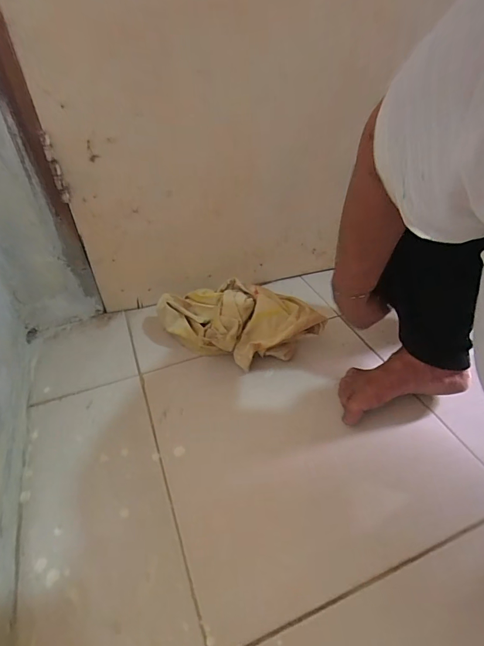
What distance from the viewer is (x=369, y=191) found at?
0.438 meters

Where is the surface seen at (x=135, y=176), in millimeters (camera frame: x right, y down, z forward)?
(-186, -255, 643)

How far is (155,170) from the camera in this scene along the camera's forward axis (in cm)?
64.3

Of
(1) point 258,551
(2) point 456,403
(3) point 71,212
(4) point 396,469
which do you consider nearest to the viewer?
(1) point 258,551

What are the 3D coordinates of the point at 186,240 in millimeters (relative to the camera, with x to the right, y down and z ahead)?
(-111, -165, 740)

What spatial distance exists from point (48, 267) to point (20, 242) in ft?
0.206

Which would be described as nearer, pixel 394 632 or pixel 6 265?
pixel 394 632

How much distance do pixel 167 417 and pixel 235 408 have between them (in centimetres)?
10.9

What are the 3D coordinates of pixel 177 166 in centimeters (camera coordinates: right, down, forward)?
(-11.1, -26.8, 63.2)

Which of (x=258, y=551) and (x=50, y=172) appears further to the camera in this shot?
(x=50, y=172)

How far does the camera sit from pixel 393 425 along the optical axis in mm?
550

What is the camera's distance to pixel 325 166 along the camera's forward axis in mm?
680

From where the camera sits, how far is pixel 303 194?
2.374 ft

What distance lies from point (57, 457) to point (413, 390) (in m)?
0.528

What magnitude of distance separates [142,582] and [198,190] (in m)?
0.590

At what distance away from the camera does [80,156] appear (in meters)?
0.596

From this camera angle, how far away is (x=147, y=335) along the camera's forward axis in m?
0.741

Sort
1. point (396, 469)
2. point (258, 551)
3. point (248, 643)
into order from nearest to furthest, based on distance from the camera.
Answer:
point (248, 643) < point (258, 551) < point (396, 469)

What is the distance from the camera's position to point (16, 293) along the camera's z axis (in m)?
0.691

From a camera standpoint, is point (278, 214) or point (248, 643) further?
point (278, 214)

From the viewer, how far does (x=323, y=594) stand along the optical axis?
39.7 centimetres

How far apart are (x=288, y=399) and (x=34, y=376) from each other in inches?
17.68

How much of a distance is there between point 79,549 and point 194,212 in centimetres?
55.7
